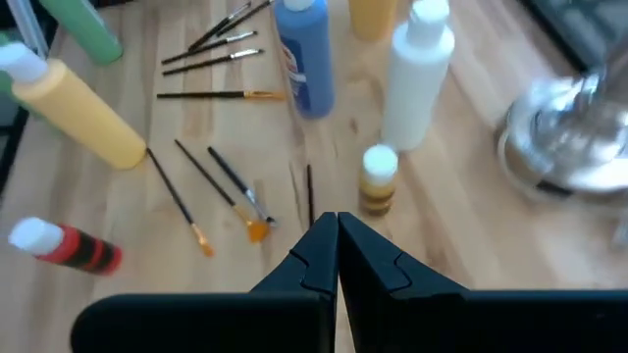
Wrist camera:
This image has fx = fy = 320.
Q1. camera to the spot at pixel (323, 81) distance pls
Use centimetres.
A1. 34.8 cm

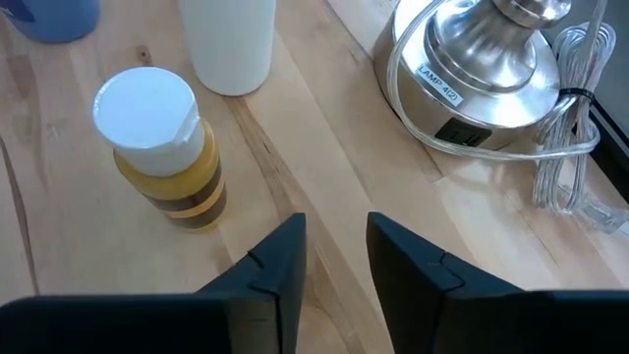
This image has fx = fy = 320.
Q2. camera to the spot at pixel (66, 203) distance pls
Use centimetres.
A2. 16.6 cm

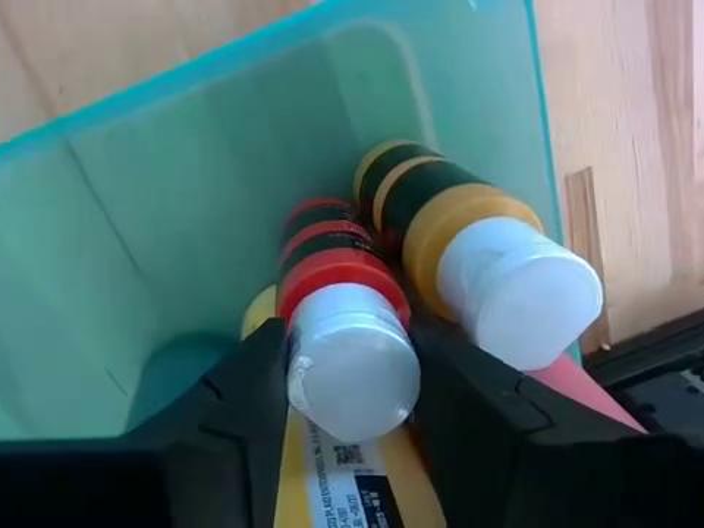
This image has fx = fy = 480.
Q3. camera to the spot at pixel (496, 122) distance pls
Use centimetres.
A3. 18.4 cm

